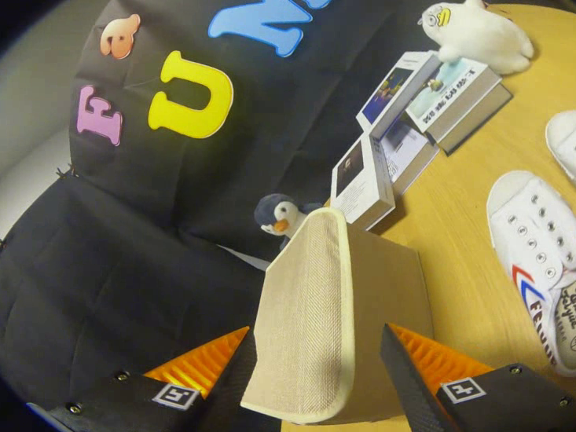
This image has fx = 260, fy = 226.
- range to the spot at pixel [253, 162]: 90 cm
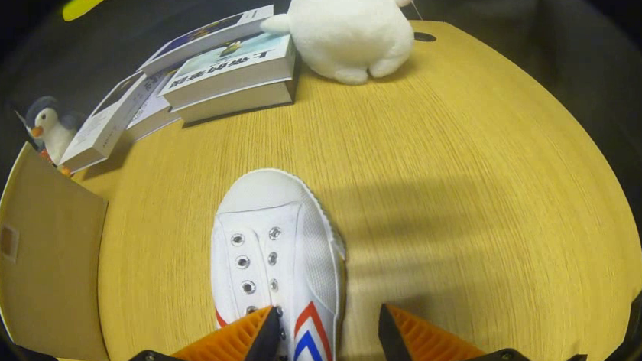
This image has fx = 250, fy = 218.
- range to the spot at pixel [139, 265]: 21 cm
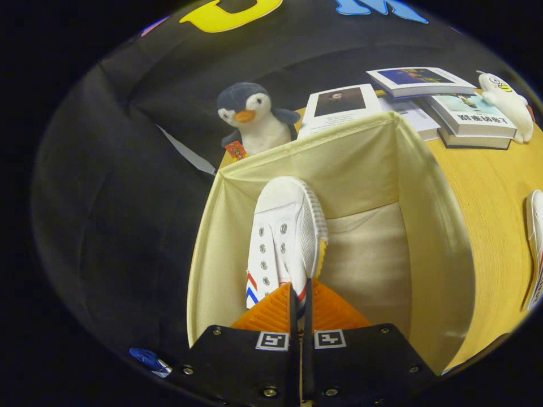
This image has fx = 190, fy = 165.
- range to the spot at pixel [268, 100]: 30 cm
